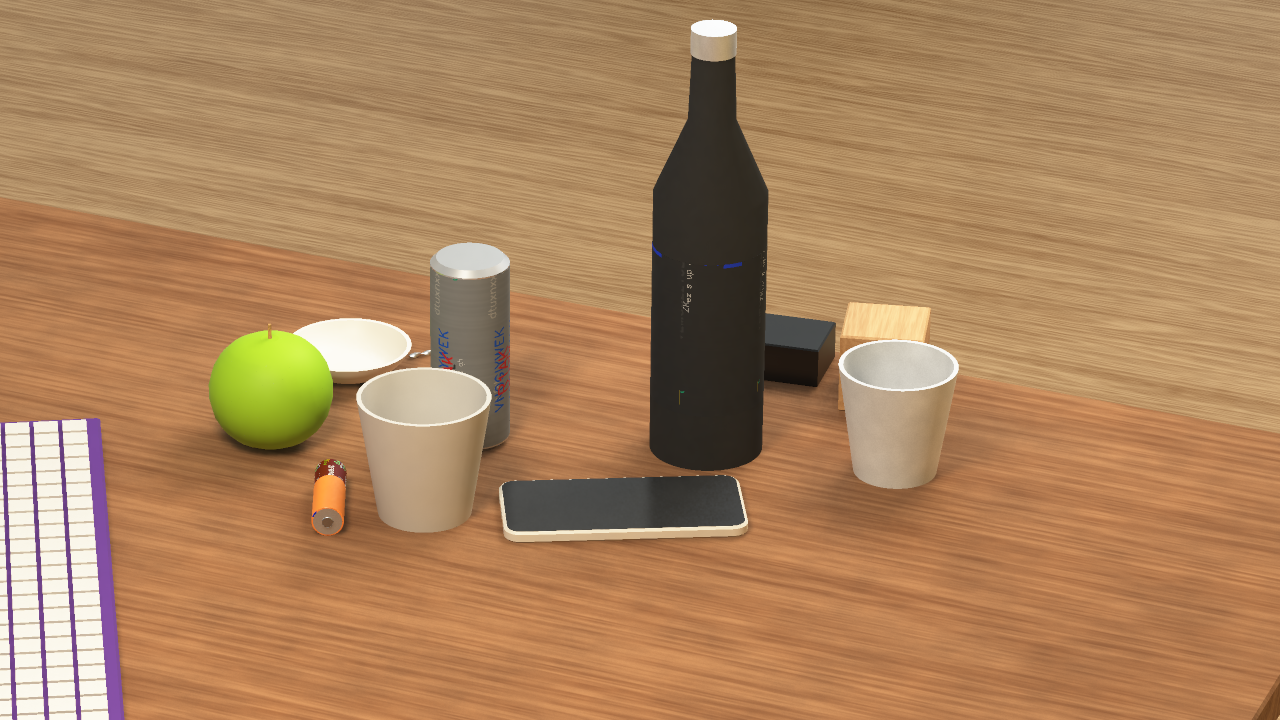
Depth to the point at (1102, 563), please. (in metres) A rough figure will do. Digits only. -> 3.2
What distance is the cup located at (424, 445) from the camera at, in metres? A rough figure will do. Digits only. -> 3.2
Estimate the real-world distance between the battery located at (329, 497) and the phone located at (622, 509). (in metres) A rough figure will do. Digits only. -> 0.2
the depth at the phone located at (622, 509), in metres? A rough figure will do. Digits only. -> 3.3
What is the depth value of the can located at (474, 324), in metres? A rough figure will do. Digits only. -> 3.3
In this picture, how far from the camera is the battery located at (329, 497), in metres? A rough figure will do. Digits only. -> 3.2
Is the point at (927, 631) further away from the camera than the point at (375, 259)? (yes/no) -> No
